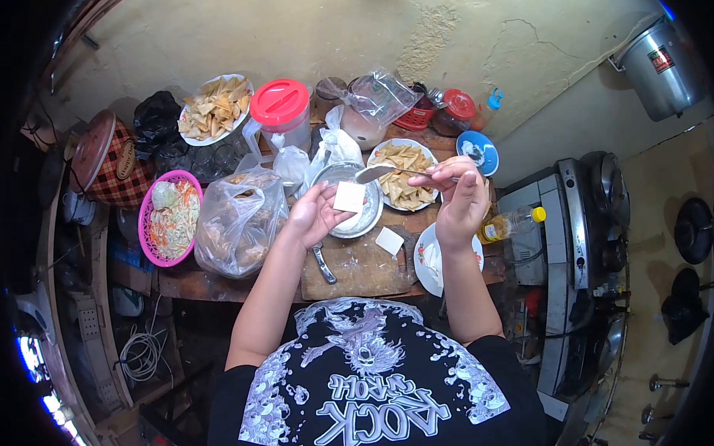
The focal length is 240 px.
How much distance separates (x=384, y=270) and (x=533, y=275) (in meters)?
1.37

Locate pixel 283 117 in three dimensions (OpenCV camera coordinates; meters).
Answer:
(-0.159, -0.223, 0.455)

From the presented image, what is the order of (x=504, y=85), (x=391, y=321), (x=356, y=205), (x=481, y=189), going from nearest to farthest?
(x=481, y=189), (x=391, y=321), (x=356, y=205), (x=504, y=85)

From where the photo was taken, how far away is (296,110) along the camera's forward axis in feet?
1.48

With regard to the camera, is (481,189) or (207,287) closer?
(481,189)

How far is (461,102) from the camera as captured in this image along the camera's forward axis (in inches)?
22.96

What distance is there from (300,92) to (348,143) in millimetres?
187

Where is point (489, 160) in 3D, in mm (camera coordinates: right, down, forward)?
(424, -204, 664)

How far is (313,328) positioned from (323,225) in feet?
0.56

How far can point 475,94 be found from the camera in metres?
0.62

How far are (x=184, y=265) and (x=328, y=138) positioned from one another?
0.54 meters

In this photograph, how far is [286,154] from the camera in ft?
1.58

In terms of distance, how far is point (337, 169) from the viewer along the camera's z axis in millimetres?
552

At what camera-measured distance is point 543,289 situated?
1243 mm

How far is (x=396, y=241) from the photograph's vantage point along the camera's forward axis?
1.995 feet

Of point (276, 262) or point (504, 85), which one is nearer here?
point (276, 262)

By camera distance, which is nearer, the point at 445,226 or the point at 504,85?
the point at 445,226

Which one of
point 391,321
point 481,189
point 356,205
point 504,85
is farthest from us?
point 504,85

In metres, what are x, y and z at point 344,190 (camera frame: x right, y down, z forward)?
(-0.022, -0.057, 0.421)

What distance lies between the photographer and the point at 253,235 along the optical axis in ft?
1.49

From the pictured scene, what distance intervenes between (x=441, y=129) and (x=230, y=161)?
25.14 inches

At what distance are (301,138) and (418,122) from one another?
1.148 feet

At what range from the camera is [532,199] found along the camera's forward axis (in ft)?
3.79
